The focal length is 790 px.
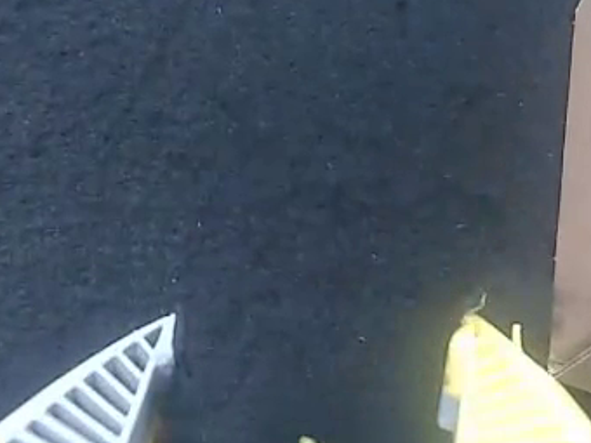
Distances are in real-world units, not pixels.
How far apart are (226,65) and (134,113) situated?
35mm

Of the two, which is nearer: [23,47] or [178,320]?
[178,320]

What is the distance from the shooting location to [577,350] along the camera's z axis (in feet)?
0.660

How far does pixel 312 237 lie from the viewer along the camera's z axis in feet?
0.719

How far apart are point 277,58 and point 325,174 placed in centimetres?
4.4

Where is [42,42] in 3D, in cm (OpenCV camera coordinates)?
(-7.6, -5.3, 23.1)

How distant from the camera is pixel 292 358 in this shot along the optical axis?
202 millimetres

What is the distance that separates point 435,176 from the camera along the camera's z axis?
238mm

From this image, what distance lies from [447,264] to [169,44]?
0.107 metres

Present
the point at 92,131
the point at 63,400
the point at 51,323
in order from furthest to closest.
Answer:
the point at 92,131 → the point at 51,323 → the point at 63,400

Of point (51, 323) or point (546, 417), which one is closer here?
point (546, 417)

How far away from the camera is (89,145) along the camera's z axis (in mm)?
218

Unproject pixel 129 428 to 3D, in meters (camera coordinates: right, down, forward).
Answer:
(-0.021, 0.027, 0.102)

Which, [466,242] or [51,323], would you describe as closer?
[51,323]

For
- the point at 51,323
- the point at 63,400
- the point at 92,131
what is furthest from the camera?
the point at 92,131

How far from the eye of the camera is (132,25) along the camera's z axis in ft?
0.791

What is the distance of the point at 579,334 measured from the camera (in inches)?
7.97

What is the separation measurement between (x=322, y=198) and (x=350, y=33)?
6.5 cm

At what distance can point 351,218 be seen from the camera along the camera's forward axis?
8.86 inches

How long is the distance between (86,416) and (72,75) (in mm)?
148

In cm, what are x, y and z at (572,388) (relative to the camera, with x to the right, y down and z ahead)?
(7.3, 4.4, 21.4)

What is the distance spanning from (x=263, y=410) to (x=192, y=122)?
86 millimetres

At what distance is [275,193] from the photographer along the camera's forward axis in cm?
22.4
